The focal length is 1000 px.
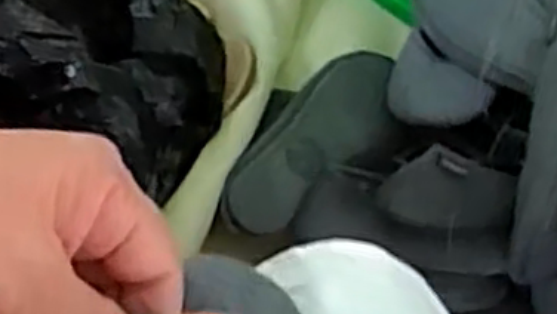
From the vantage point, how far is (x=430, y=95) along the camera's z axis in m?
0.879

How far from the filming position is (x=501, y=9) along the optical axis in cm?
85.7

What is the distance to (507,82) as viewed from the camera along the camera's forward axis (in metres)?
0.864

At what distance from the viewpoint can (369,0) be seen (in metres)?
1.053

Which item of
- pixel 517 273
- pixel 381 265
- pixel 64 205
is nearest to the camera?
pixel 64 205

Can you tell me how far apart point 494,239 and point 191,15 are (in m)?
0.303

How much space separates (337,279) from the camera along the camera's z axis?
39.0cm

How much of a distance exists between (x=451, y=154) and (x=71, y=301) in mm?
557

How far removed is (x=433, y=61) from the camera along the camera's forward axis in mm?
895

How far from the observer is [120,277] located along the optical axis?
32.3cm

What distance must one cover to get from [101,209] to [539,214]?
537 mm

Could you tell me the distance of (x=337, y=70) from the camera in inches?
35.34

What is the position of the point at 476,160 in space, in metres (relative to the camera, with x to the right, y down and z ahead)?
(0.163, 0.003, 0.825)

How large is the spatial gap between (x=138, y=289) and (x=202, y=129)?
0.504 m

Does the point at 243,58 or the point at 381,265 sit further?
the point at 243,58

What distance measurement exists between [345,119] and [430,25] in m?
0.115

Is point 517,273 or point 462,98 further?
point 462,98

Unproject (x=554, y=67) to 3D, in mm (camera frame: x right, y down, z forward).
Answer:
(212, -68, 773)

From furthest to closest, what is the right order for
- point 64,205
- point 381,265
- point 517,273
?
point 517,273
point 381,265
point 64,205

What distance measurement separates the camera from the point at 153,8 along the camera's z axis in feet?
2.620

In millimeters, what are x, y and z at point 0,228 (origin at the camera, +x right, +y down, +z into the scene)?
(-78, 20, 282)

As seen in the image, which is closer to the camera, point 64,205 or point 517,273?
point 64,205

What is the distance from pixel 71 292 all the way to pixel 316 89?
605 mm
